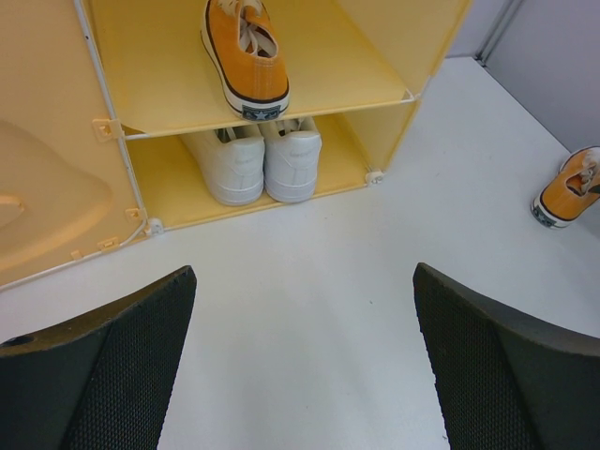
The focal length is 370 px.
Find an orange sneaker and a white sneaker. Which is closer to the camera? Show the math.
Orange sneaker: at (238, 37), depth: about 36.7 cm
White sneaker: at (292, 141), depth: about 44.1 cm
Comparison: 36.7 < 44.1
Closer to the camera: orange sneaker
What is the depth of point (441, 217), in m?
0.57
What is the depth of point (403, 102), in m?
0.45
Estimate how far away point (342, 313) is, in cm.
45.2
